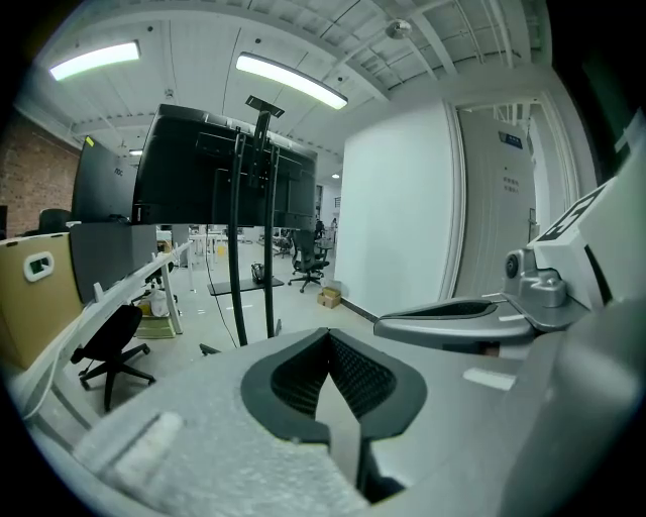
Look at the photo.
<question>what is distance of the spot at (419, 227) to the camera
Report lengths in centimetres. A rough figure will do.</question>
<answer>I'd estimate 122 cm.</answer>
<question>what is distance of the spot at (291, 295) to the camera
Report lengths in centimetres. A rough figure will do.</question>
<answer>I'd estimate 221 cm.</answer>
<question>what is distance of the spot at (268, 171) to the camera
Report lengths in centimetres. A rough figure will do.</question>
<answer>I'd estimate 79 cm.</answer>
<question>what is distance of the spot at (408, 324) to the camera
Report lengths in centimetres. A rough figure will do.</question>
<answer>I'd estimate 9 cm.</answer>
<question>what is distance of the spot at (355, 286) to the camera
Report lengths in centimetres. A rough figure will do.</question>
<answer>I'd estimate 186 cm.</answer>
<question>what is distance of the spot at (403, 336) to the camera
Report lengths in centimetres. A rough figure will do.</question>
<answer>I'd estimate 9 cm.</answer>
